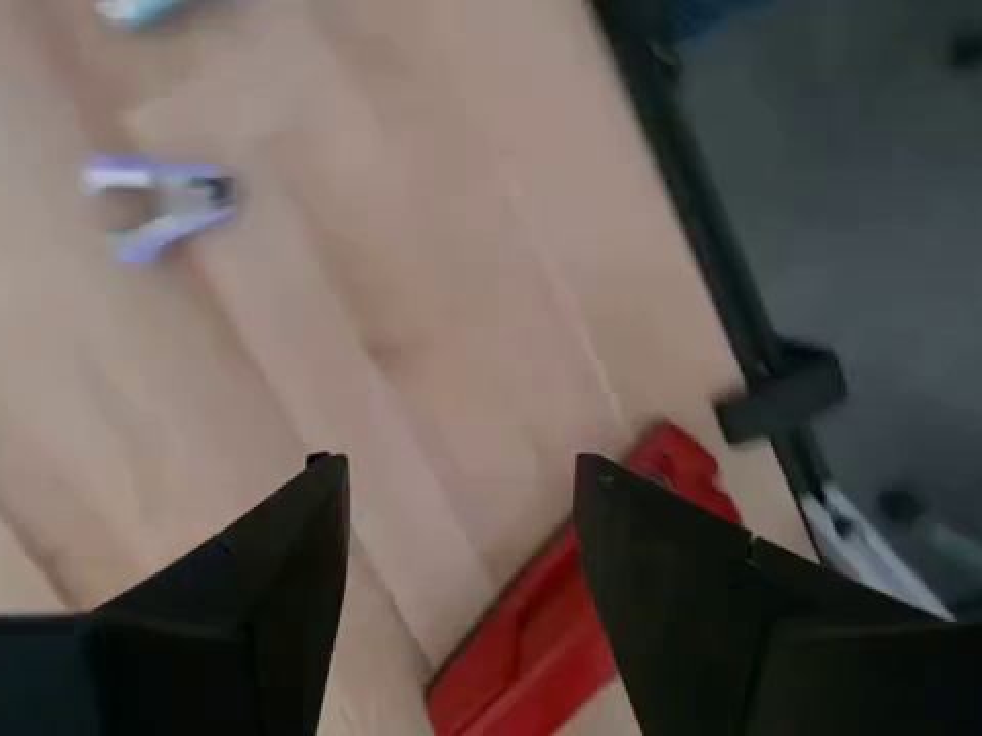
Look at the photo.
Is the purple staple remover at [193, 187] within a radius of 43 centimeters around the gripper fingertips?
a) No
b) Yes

b

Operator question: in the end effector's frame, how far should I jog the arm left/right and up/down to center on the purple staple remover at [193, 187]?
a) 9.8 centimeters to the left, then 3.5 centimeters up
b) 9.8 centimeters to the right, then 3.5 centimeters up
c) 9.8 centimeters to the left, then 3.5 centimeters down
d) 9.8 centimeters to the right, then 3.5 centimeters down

a

